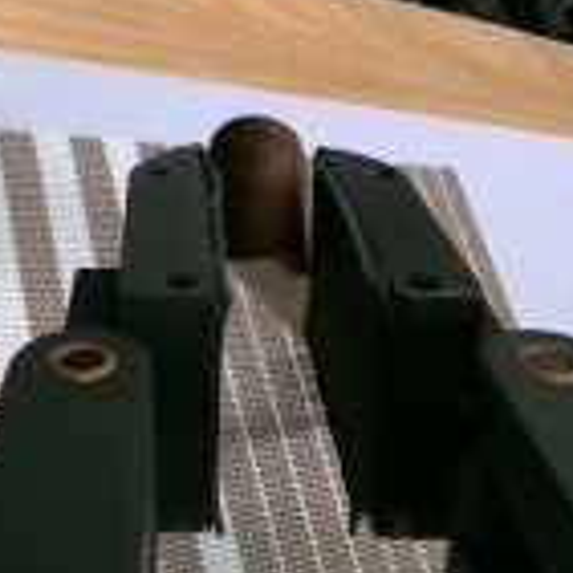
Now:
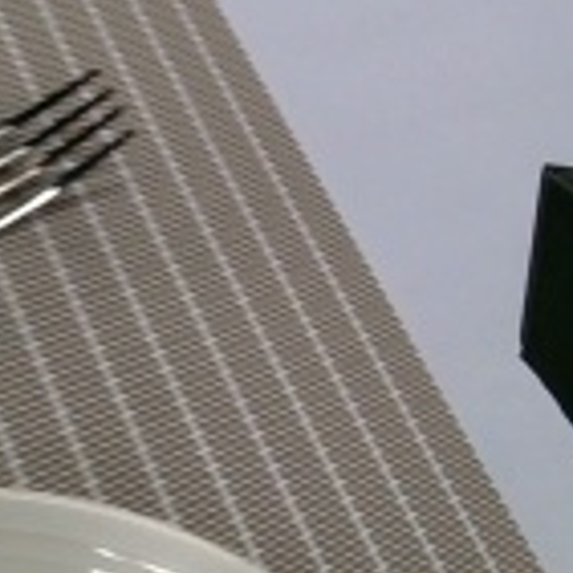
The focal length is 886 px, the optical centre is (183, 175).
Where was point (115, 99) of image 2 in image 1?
hidden
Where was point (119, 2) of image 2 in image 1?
hidden
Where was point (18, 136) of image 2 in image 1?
hidden
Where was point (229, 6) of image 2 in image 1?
[497, 262]
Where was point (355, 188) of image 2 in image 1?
hidden
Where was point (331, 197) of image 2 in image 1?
hidden
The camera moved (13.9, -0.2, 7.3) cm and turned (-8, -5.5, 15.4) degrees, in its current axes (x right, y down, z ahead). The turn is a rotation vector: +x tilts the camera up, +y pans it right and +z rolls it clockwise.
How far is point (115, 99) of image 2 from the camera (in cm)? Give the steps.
Match in image 1: hidden, so can't triangulate
Depth by eye ≈ 22.5 cm
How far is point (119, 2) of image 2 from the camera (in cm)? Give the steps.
Match in image 1: hidden, so can't triangulate
Depth by eye ≈ 24.1 cm
